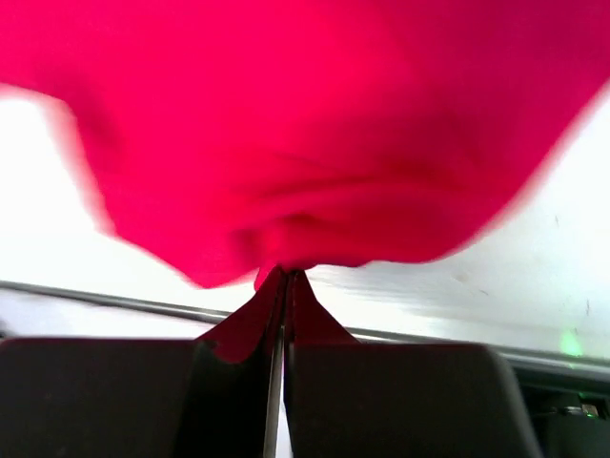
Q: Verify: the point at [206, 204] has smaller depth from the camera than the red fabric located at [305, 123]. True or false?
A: false
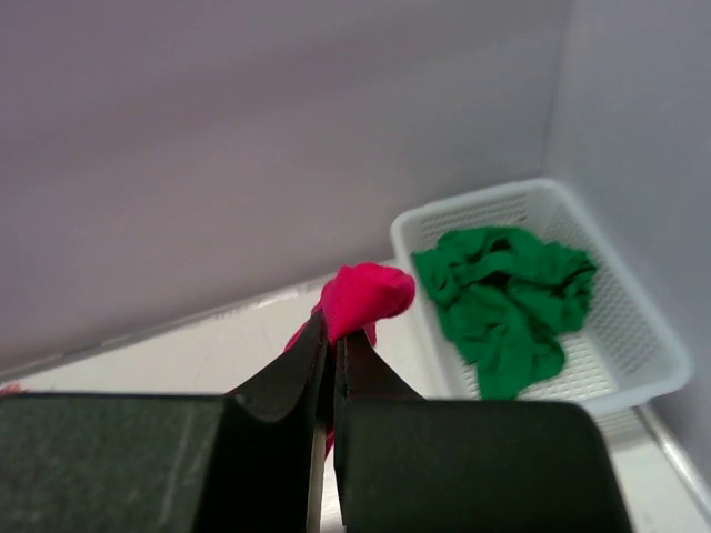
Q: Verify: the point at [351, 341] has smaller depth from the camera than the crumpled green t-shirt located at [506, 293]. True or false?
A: true
